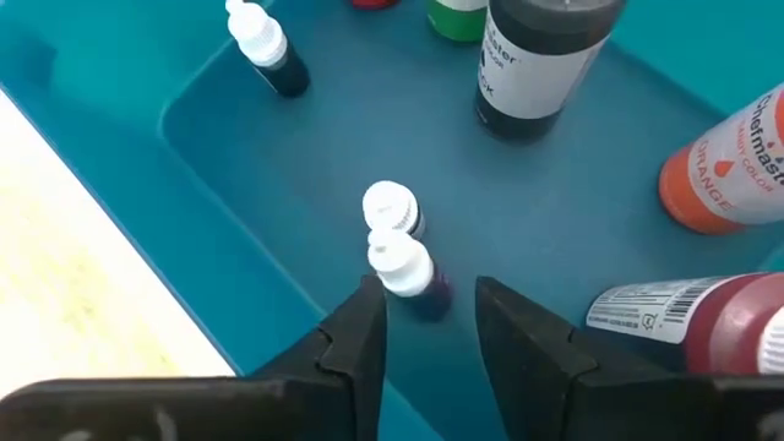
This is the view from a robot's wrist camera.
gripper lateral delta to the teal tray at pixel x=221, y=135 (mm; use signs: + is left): 92
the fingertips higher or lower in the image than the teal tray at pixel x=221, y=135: lower
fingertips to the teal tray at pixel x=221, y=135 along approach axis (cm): 9.3
